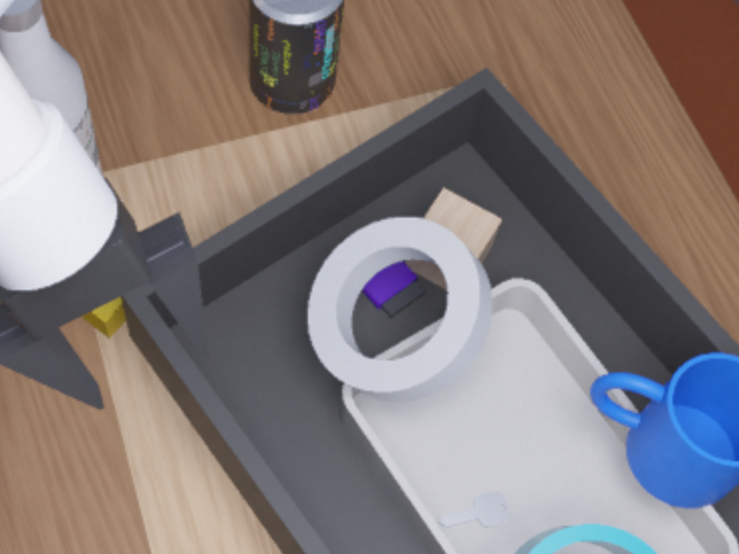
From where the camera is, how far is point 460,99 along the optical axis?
925mm

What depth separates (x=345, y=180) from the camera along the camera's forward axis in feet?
2.963

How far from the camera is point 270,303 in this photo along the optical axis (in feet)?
3.045

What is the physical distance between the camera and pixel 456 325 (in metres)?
0.821

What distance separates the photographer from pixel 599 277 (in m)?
0.941

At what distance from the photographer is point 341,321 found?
0.863 meters

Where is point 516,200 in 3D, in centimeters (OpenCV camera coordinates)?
(10.4, -5.5, 97.8)

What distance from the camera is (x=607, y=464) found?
89.7 centimetres

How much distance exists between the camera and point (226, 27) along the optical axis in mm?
1028

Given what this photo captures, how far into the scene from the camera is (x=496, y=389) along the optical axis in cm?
91.2
